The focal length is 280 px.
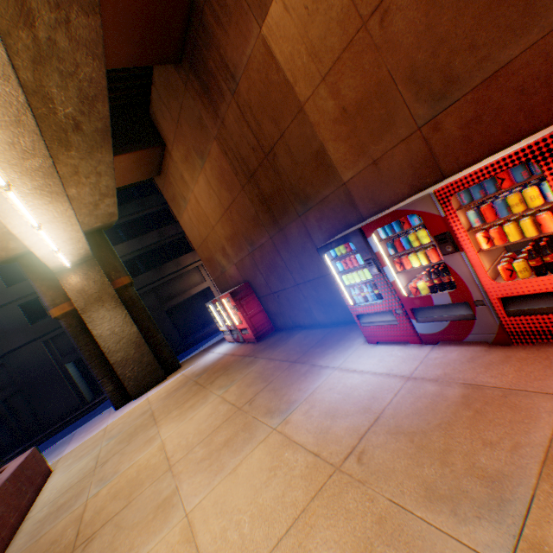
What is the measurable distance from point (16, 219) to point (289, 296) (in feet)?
23.6

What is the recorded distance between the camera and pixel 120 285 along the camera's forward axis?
40.9ft

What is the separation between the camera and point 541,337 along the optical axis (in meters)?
2.97

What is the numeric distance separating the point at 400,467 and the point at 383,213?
3.13 meters

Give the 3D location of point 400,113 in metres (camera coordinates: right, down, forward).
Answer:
(1.69, -2.22, 3.77)

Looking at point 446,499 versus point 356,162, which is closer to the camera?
point 446,499

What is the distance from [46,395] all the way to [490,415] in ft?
81.7

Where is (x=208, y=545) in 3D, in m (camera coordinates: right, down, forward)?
(-0.70, 2.79, 2.87)

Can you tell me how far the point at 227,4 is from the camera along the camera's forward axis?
5082 millimetres

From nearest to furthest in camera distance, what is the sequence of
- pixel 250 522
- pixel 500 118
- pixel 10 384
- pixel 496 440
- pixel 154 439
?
pixel 496 440, pixel 250 522, pixel 500 118, pixel 154 439, pixel 10 384

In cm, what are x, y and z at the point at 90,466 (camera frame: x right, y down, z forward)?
(-470, 479, 698)

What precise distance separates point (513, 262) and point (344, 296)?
254 centimetres

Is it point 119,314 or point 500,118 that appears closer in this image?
point 500,118

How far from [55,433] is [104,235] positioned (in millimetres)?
13362

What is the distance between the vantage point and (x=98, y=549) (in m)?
3.73

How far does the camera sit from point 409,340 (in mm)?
4379

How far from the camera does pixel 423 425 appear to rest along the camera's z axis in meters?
2.84

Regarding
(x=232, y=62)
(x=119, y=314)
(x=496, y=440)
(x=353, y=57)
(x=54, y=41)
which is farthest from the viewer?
(x=119, y=314)

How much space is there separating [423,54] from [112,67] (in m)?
6.35

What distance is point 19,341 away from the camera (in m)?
18.7

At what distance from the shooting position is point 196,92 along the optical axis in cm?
706

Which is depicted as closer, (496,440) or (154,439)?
(496,440)

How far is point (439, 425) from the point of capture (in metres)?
2.74
